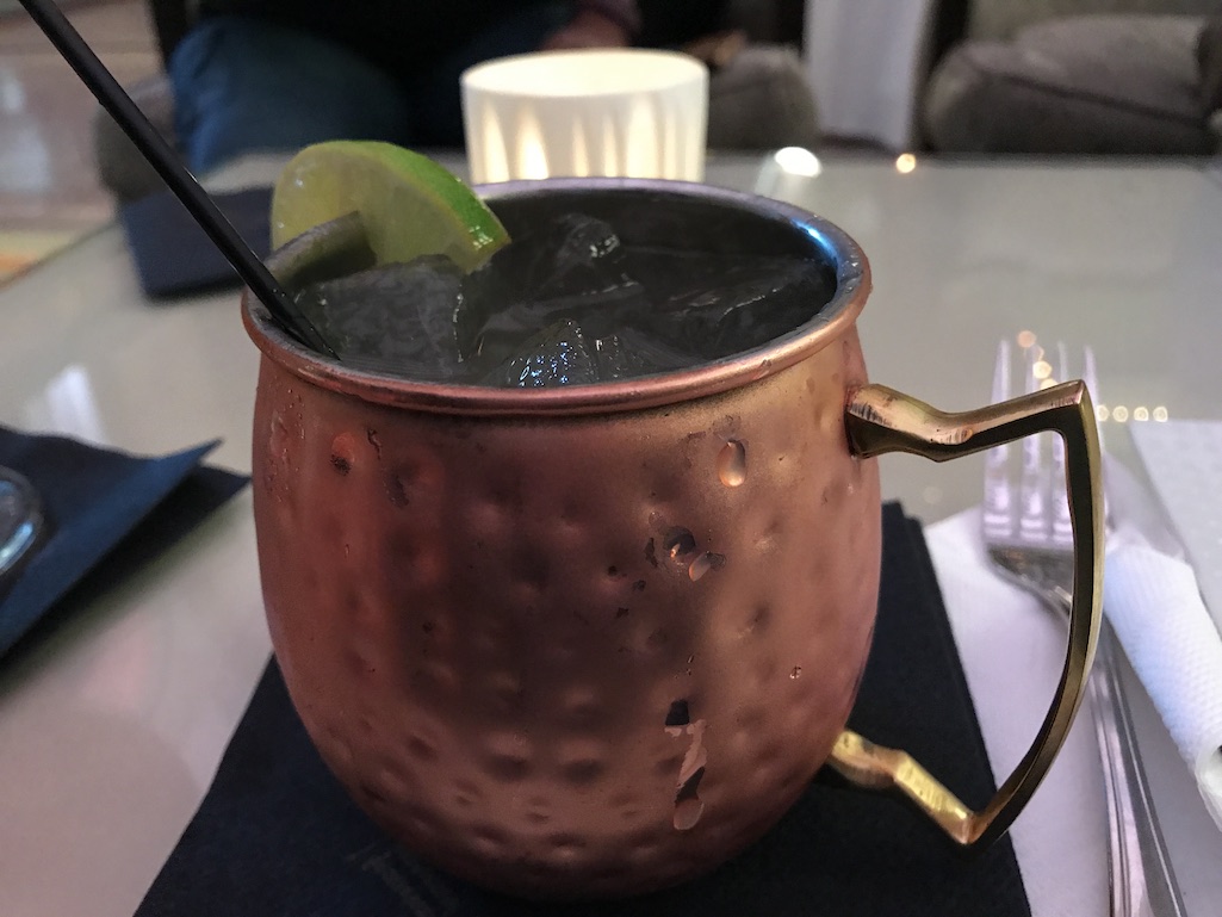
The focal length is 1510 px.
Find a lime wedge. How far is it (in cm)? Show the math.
Location: (384, 202)
Edge pixels: (281, 178), (508, 236)
Span in pixels = sqrt((508 - 281)**2 + (236 - 178)**2) = 234 px
True span ~ 3.7 cm
Depth = focal length * true span / span in pixels = 1510 * 3.7 / 234 = 23.9 cm
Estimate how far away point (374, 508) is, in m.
0.197
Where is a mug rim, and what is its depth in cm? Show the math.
Location: (594, 394)
Edge pixels: (272, 359), (868, 286)
Span in pixels = sqrt((868 - 272)**2 + (359 - 286)**2) = 600 px
True span ~ 7.6 cm
Depth = focal length * true span / span in pixels = 1510 * 7.6 / 600 = 19.1 cm
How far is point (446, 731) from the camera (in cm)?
20.2
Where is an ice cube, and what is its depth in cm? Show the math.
Location: (733, 299)
Edge pixels: (647, 317), (833, 287)
Span in pixels = sqrt((833 - 647)**2 + (317 - 287)**2) = 188 px
True span ~ 2.9 cm
Depth = focal length * true span / span in pixels = 1510 * 2.9 / 188 = 23.3 cm
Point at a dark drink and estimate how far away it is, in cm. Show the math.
Location: (569, 303)
Edge pixels: (315, 322), (832, 282)
Span in pixels = sqrt((832 - 315)**2 + (322 - 282)**2) = 519 px
True span ~ 8.1 cm
Depth = focal length * true span / span in pixels = 1510 * 8.1 / 519 = 23.6 cm
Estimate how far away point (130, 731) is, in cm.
27.1
